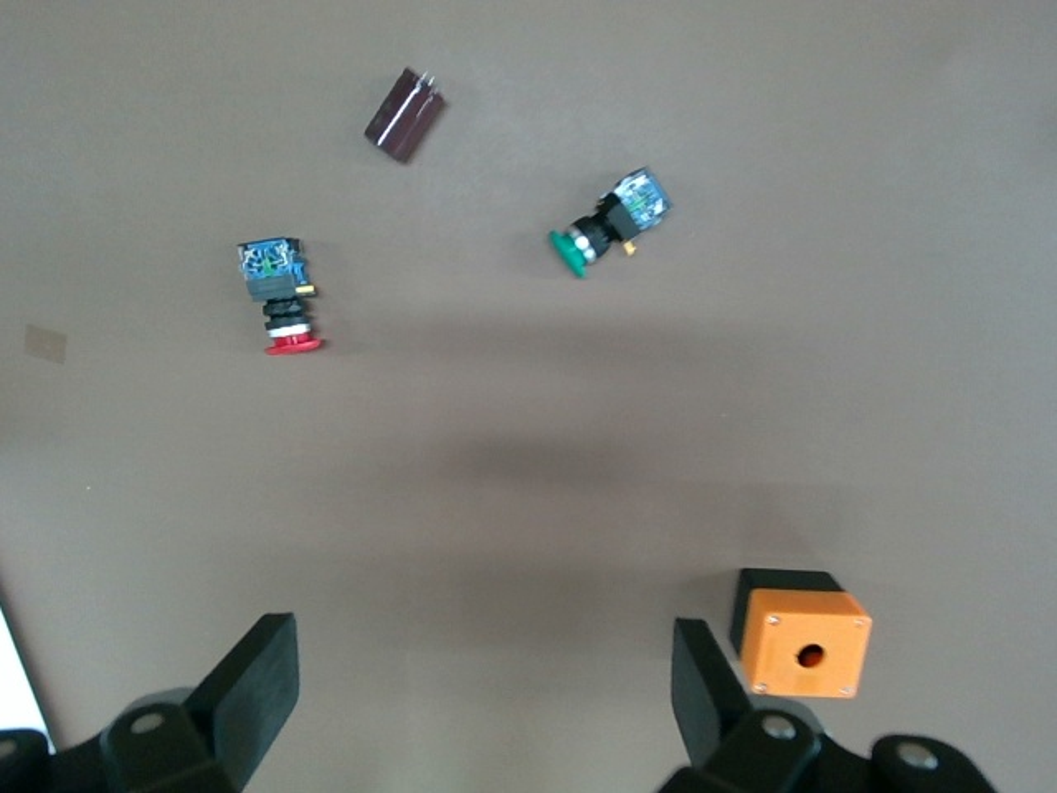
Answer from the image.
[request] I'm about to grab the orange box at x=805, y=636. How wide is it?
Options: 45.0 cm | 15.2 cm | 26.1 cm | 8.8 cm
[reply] 8.8 cm
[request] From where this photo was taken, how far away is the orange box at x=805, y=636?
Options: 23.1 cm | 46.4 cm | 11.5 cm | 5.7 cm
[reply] 46.4 cm
